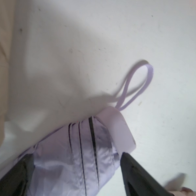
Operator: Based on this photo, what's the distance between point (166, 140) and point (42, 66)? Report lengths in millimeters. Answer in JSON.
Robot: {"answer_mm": 239}
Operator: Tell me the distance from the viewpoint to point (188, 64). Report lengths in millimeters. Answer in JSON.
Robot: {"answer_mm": 208}
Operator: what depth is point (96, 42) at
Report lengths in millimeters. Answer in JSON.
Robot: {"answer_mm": 114}
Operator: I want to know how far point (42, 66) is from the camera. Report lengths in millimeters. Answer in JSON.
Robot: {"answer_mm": 90}
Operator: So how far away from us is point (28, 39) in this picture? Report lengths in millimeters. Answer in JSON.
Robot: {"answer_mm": 80}
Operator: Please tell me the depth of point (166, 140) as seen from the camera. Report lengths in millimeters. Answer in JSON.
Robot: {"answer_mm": 228}
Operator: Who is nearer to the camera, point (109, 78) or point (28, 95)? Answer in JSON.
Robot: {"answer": "point (28, 95)"}
